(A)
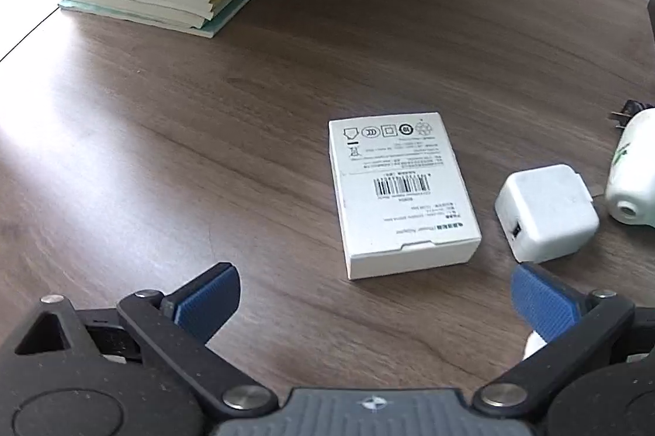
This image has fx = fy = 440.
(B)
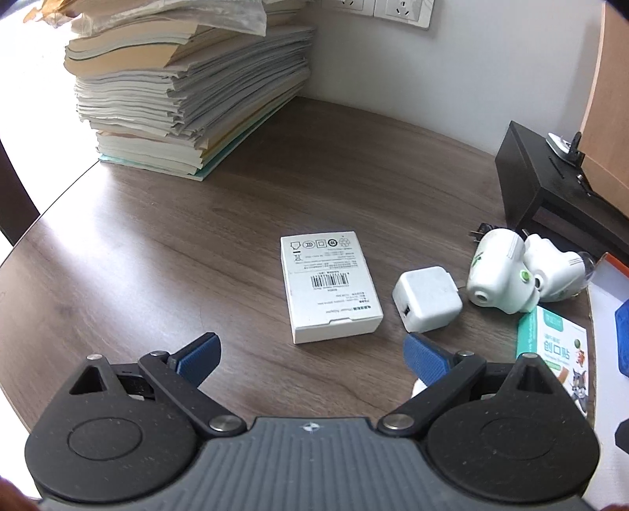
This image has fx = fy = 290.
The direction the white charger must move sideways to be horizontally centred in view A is left.
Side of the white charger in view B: right.
